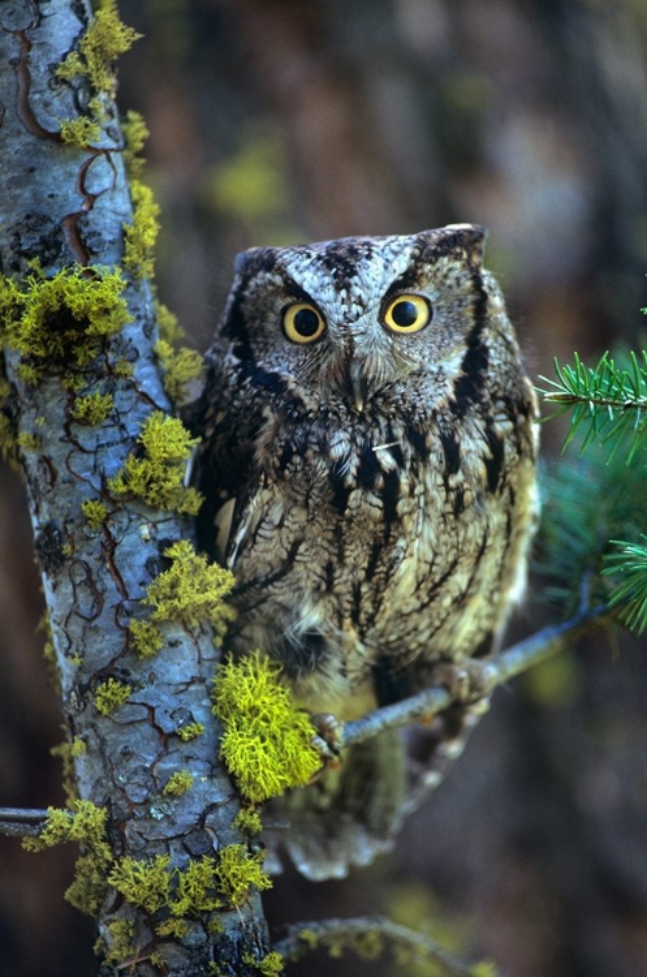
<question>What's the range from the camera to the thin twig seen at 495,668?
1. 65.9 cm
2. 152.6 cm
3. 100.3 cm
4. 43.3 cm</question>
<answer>4</answer>
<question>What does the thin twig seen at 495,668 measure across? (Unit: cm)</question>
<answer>0.8 cm</answer>
